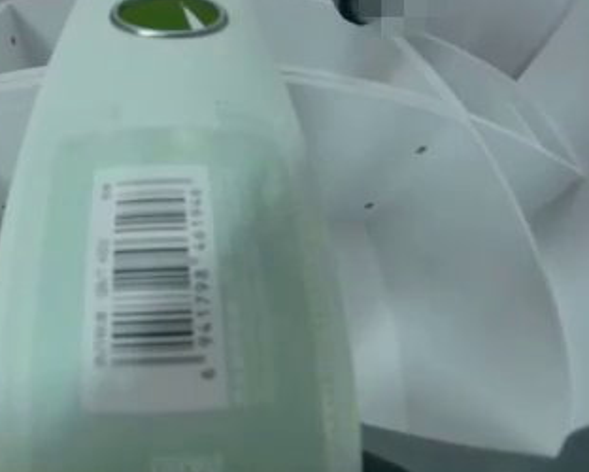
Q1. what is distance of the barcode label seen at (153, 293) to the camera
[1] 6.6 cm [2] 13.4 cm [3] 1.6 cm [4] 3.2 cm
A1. 1

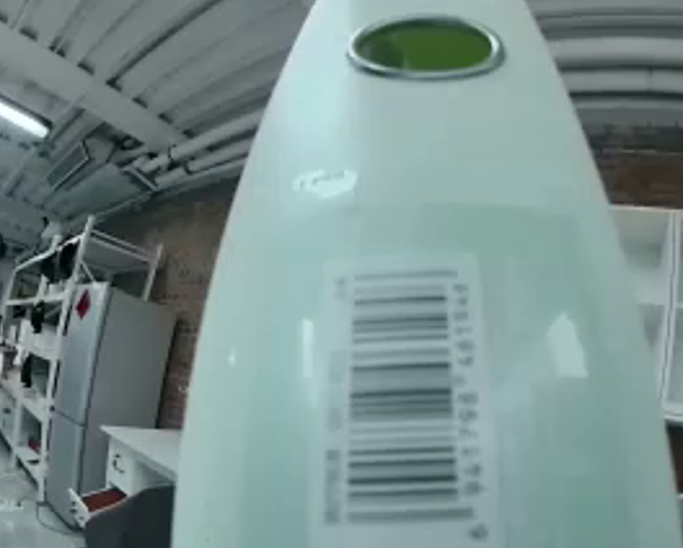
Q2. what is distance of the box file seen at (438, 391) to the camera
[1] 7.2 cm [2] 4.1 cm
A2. 1

